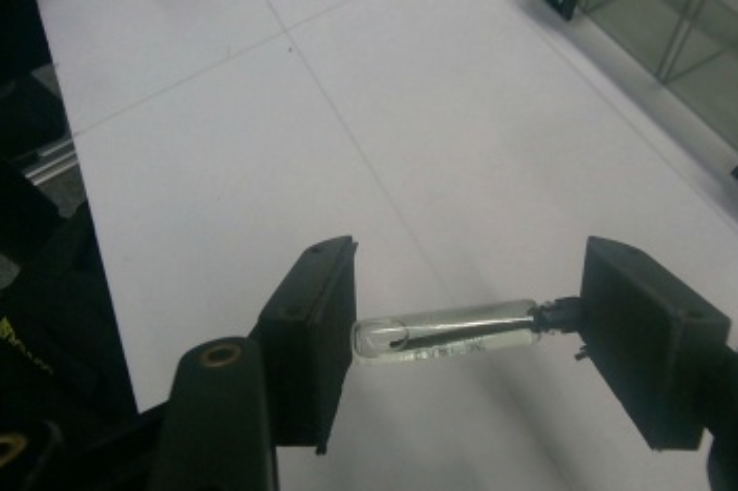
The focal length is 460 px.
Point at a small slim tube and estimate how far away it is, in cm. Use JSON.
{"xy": [460, 331], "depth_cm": 8.2}
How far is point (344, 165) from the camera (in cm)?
18.1
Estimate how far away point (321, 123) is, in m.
0.19
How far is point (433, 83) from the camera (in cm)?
19.2
